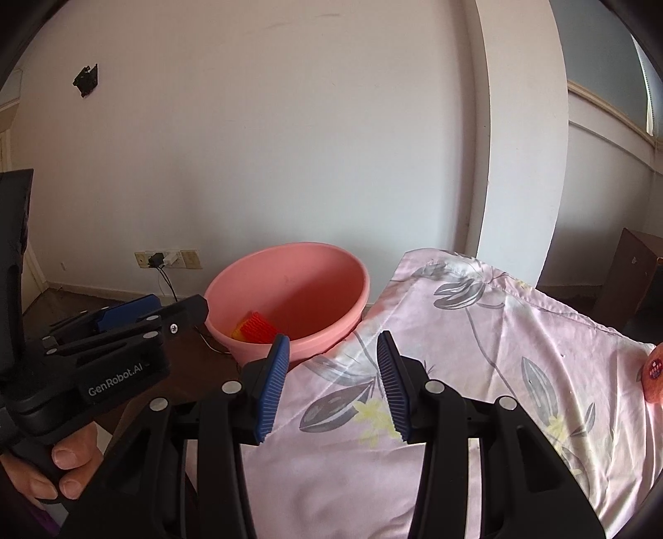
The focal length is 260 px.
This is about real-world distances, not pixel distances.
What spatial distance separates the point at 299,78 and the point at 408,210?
50.6cm

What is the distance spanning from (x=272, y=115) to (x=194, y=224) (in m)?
0.51

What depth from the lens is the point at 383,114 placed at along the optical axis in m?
0.59

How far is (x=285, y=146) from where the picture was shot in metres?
0.68

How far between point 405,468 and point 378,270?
73.8 cm

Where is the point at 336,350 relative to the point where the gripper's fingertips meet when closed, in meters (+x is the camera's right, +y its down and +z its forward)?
(0.002, 0.046, 0.131)

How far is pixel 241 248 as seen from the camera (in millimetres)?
893

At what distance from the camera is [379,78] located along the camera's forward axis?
20.85 inches

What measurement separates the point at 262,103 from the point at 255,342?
2.135 ft

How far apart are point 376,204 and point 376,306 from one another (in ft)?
1.62

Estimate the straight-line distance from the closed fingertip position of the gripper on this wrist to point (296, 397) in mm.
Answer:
128

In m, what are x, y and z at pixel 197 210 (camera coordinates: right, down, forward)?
(-0.499, -0.228, 0.828)

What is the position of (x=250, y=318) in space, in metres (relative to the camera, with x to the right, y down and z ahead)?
(-0.129, 0.071, 0.377)

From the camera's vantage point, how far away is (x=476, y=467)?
0.461ft

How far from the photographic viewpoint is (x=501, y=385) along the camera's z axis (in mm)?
204

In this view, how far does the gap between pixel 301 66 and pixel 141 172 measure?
742mm

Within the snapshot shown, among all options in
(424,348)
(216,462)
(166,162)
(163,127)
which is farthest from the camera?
(166,162)

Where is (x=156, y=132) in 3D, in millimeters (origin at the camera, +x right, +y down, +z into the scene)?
(-647, -512, 660)

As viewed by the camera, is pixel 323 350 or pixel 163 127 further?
pixel 163 127

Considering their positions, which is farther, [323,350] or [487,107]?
[487,107]

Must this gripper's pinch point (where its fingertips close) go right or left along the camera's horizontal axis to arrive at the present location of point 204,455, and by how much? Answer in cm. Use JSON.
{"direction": "left", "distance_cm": 3.5}

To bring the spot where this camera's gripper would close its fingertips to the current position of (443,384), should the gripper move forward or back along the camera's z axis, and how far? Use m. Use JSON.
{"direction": "back", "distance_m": 0.053}

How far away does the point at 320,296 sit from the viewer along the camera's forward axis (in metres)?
0.44

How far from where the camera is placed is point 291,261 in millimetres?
432

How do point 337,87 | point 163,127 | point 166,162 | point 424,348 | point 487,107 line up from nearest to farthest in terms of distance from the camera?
point 424,348 < point 487,107 < point 337,87 < point 163,127 < point 166,162

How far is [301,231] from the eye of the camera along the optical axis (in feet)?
2.71

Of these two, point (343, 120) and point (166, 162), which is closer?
point (343, 120)
